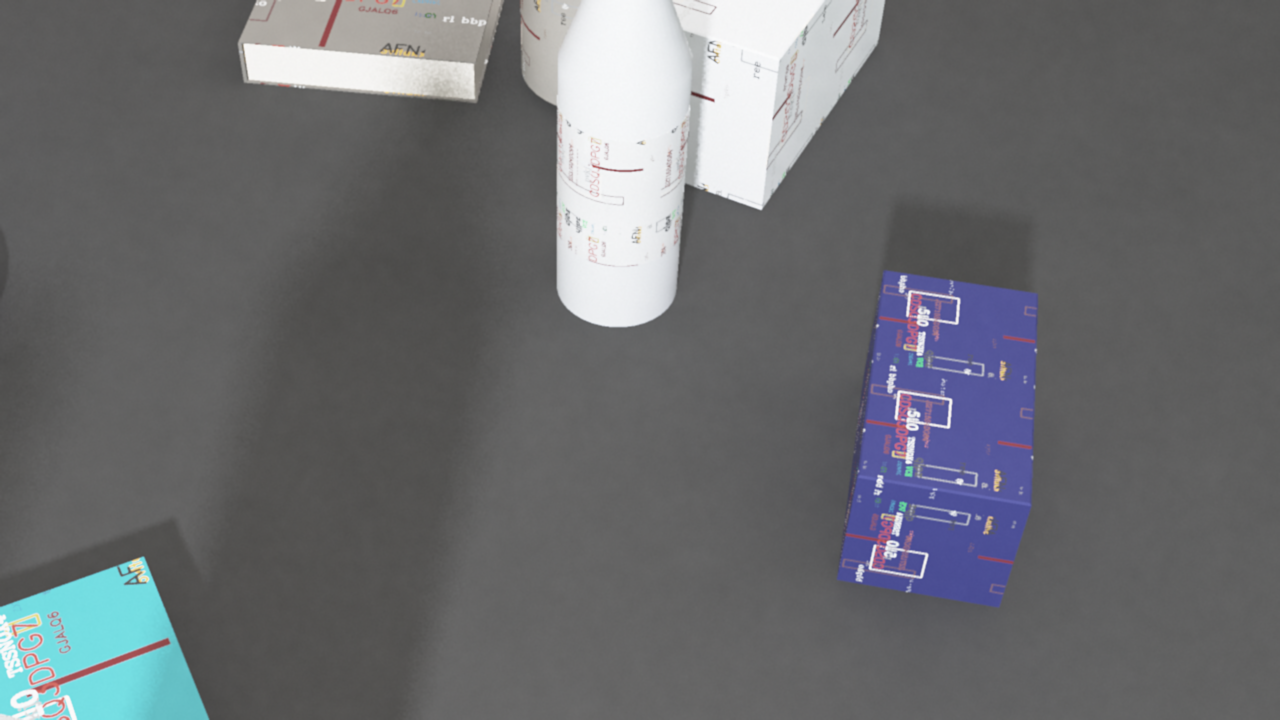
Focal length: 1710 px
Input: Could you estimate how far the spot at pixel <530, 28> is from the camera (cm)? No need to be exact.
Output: 93
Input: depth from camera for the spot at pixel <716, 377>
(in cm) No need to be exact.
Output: 81
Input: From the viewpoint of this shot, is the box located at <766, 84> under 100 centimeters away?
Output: yes
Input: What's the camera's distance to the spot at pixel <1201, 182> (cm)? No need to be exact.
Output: 93
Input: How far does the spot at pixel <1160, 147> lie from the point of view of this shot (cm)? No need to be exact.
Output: 95
